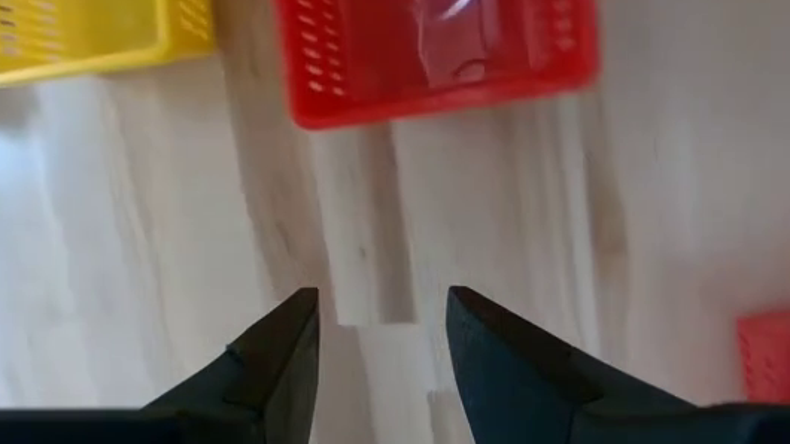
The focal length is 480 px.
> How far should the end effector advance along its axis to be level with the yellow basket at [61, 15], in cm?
20.4 centimeters from the fingertips.
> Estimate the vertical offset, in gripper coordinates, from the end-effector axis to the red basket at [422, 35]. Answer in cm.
You'd move 6.4 centimeters up.
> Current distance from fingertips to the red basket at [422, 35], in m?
roughly 0.173 meters
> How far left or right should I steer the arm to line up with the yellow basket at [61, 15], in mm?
Something like 174 millimeters left.
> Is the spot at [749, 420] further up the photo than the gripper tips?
No.
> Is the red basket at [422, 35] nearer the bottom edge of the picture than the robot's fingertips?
No.
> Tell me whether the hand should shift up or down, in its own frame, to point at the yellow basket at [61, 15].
Shift up.
